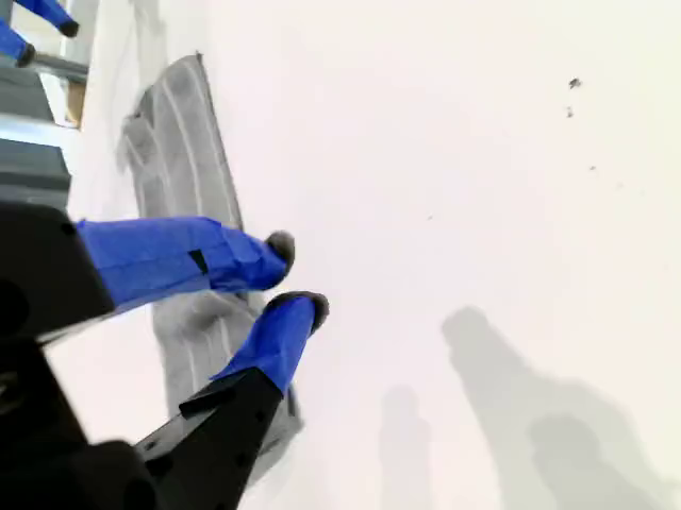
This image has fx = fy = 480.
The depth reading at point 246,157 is 337 millimeters.
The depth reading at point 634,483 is 142 millimeters.
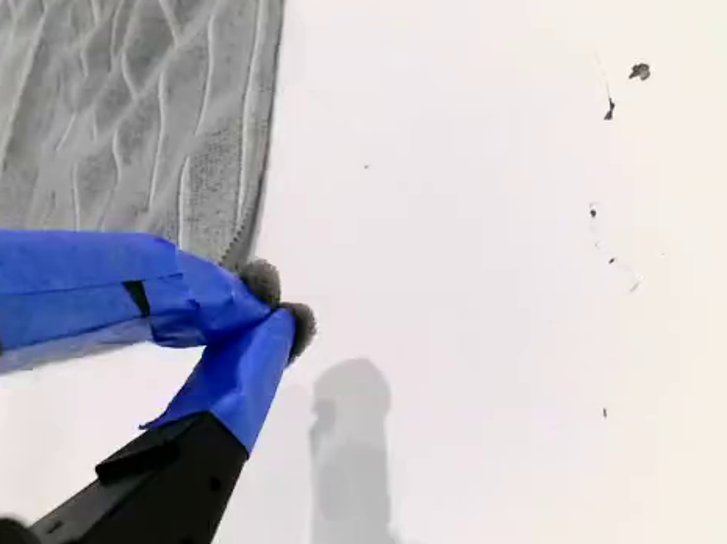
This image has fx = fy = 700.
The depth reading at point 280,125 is 205 millimeters.
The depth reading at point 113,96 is 285 millimeters.
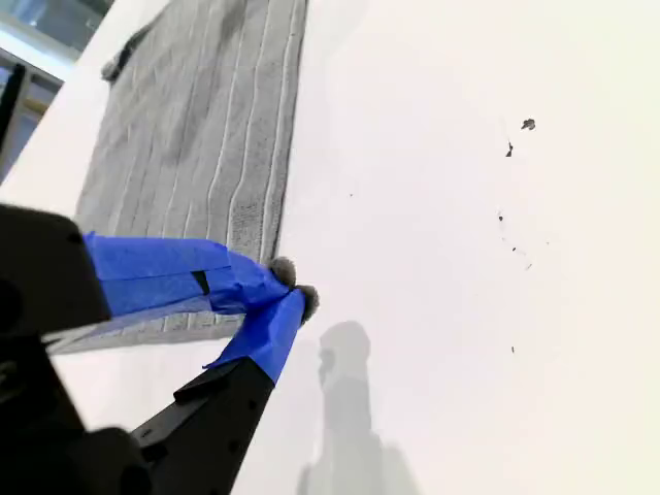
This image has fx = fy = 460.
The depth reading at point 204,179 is 264 millimeters.
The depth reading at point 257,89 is 256 millimeters.
